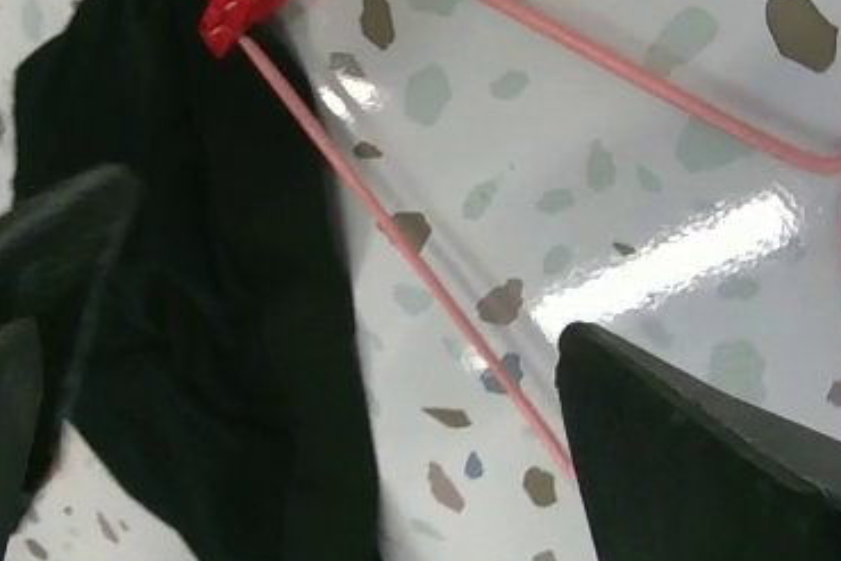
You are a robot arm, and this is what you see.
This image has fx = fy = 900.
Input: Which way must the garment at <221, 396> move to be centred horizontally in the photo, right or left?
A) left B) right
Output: B)
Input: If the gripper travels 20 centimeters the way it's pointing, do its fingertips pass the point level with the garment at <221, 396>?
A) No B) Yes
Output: B)
